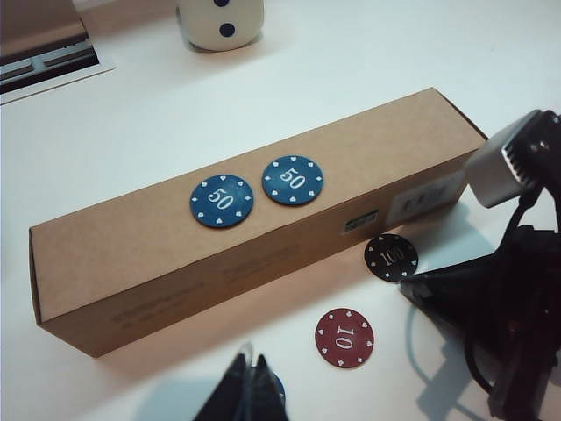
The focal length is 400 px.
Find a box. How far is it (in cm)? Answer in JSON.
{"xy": [125, 267], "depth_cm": 22.1}
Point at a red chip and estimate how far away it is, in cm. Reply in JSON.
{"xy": [344, 332], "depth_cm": 26.5}
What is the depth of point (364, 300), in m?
0.279
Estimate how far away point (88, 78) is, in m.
0.406
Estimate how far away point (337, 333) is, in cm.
26.5
